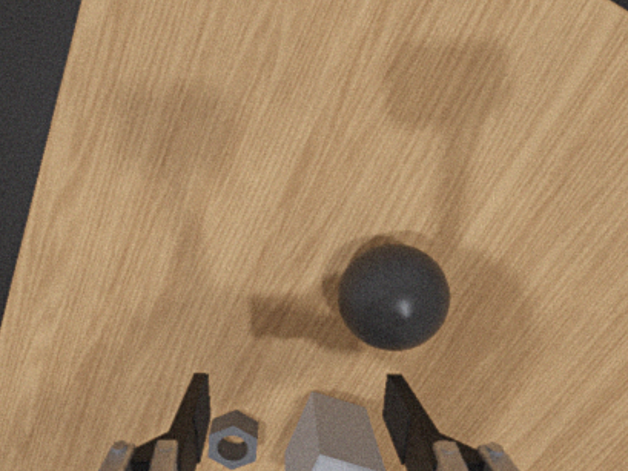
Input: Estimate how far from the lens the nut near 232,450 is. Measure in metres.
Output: 0.254 metres, roughly.
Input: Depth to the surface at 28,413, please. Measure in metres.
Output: It's roughly 0.244 metres from the lens.
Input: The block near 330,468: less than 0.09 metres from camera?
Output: No
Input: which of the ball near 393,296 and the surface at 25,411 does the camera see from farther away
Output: It's the surface at 25,411.
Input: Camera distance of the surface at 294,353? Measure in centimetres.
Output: Its depth is about 24.9 centimetres.
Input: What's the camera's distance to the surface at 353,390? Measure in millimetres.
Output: That's 259 millimetres.
